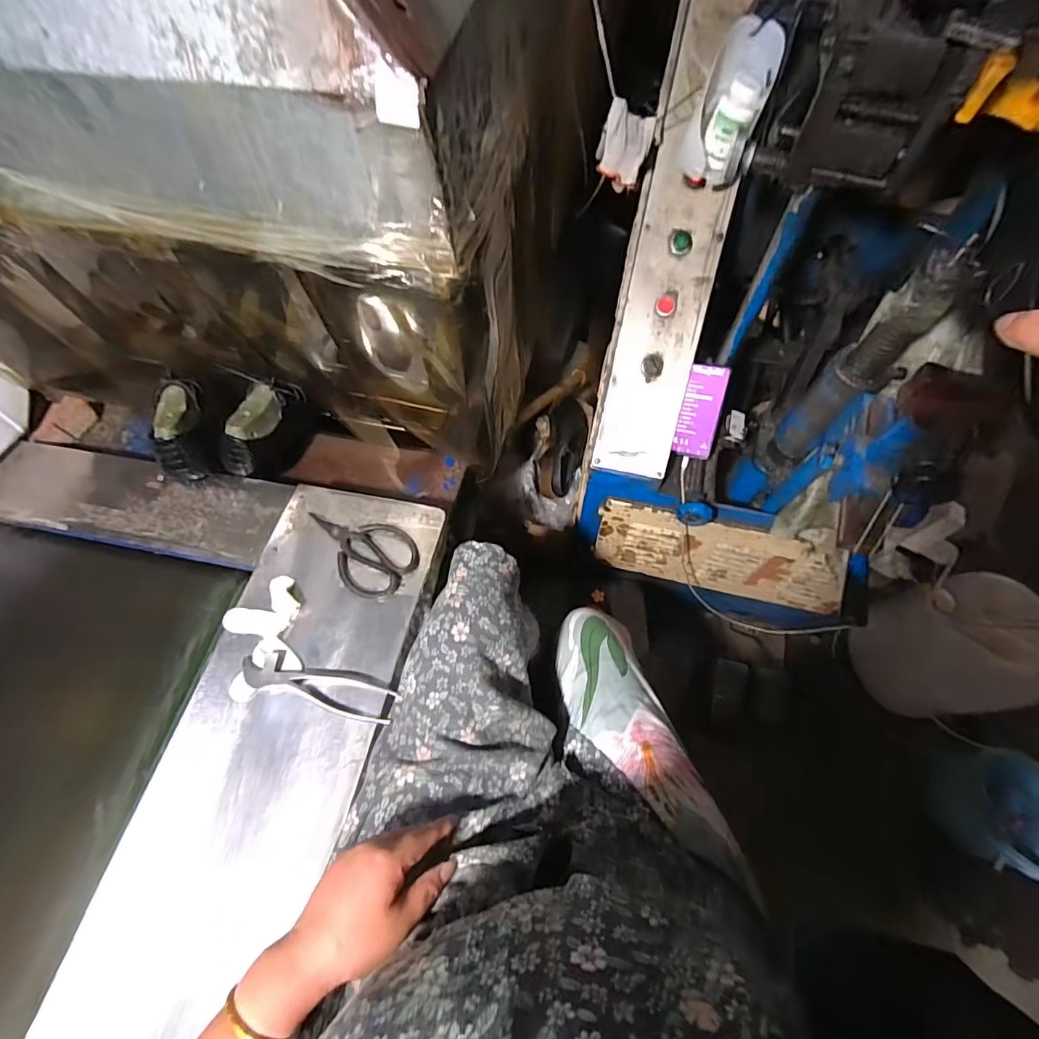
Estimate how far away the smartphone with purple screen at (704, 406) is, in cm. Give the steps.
Edges: (712, 365), (688, 457)
True size ≈ 16.7 cm
Size in pixels = √((712 - 688)² + (457 - 365)²) = 95 px
Focal length ≈ 490 px
Depth = focal length × true size / size in pixels = 490 × 16.7 / 95 = 86.1 cm
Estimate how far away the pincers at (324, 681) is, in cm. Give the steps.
Edges: (240, 669), (393, 702)
True size ≈ 18.3 cm
Size in pixels = √((393 - 240)² + (702 - 669)²) = 157 px
Depth = focal length × true size / size in pixels = 490 × 18.3 / 157 = 57.1 cm
